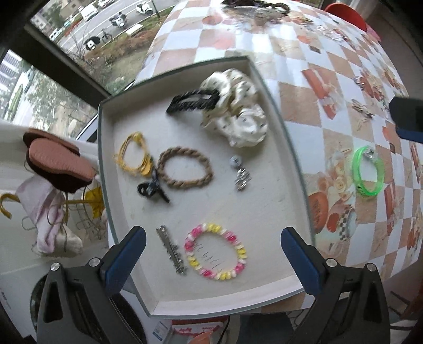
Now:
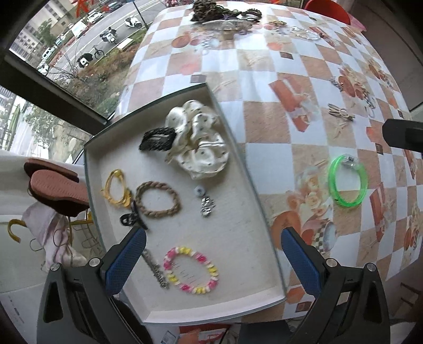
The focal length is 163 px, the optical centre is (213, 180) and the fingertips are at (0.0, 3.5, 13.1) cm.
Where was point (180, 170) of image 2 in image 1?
[215, 137]
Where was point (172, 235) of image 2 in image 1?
[199, 209]
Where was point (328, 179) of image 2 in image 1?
[352, 167]
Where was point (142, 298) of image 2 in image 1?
[150, 286]
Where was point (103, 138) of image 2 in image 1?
[123, 99]
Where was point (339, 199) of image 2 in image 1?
[361, 186]
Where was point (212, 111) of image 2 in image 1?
[253, 83]
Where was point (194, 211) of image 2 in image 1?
[227, 183]
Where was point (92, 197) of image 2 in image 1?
[103, 162]
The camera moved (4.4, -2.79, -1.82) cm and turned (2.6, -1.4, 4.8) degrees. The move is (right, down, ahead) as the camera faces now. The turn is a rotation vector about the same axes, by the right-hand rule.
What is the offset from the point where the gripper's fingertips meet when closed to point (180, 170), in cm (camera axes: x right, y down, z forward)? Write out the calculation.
In image 1: (215, 137)
Lens distortion: small
Without the rotation = (215, 137) rotated by (-2.6, 1.4, -4.8) degrees = (216, 145)
Shift in x = 216 - 180 = 36 px
Pixels from centre = 216 - 213 = 3 px
Depth = (focal length × move right - pixels from centre × move ahead) / shift = (163 × 4.4 - 3 × (-1.82)) / 36 = (717.2 - (-5.46)) / 36 = 722.66 / 36 = 20.1 cm
Right of the camera = (x - centre x) × depth / focal length = (180 - 213) × 20.1 / 163 = -4.1 cm
Down from the camera = (y - centre y) × depth / focal length = (170 - 180) × 20.1 / 163 = -1.2 cm
Offset = (right, down, depth) - fingertips = (-4.1, -1.2, 20.1) - (0.0, 3.5, 13.1) = (-4.1, -4.7, 7.0) cm
Between the fingers? no
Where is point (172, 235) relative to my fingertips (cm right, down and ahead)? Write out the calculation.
In image 1: (199, 209)
Lens distortion: small
Without the rotation = (199, 209) rotated by (-2.6, 1.4, -4.8) degrees = (206, 218)
Shift in x = 206 - 172 = 34 px
Pixels from centre = 206 - 213 = -7 px
Depth = (focal length × move right - pixels from centre × move ahead) / shift = (163 × 4.4 - (-7) × (-1.82)) / 34 = (717.2 - 12.74) / 34 = 704.46 / 34 = 20.7 cm
Right of the camera ≈ -5.5 cm
Down from the camera ≈ 7.4 cm
Offset = (right, down, depth) - fingertips = (-5.5, 7.4, 20.7) - (0.0, 3.5, 13.1) = (-5.5, 3.9, 7.6) cm
Between the fingers? no
